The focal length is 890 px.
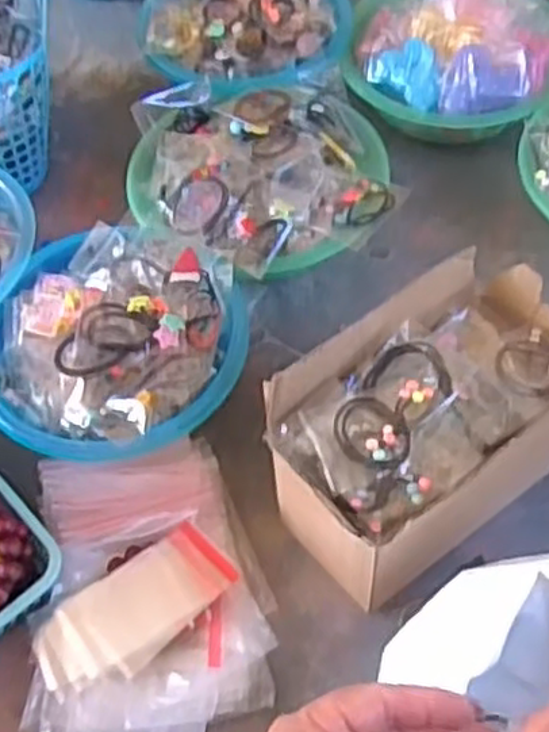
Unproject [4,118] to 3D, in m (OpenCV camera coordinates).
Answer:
(-0.249, -0.227, 0.824)

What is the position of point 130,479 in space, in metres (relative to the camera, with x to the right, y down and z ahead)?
(-0.110, 0.087, 0.675)

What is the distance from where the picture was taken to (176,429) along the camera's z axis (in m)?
0.68

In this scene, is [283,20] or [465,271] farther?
[283,20]

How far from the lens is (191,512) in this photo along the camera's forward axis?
26.27 inches

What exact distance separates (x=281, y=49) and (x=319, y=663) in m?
0.59

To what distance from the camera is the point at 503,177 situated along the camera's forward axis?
0.92m

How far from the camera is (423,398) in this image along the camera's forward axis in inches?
22.71

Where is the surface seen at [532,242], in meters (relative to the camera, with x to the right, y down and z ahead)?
(0.250, -0.119, 0.871)

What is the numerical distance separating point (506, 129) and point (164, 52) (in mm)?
359

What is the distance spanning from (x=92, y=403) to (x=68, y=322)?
0.233 feet

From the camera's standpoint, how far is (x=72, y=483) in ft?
2.20

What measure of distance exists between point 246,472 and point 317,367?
19.1cm

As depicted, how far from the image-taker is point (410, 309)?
0.62 metres

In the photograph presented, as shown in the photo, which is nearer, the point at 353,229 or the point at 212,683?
the point at 212,683

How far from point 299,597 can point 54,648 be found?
18.7cm

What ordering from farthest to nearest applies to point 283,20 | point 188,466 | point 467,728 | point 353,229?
point 283,20
point 353,229
point 188,466
point 467,728

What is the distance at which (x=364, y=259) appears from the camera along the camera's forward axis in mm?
865

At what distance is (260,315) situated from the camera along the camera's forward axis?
0.84m

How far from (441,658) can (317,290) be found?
41.9cm

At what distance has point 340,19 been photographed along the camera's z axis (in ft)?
3.12

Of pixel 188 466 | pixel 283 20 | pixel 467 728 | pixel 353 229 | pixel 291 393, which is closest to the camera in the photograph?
pixel 467 728
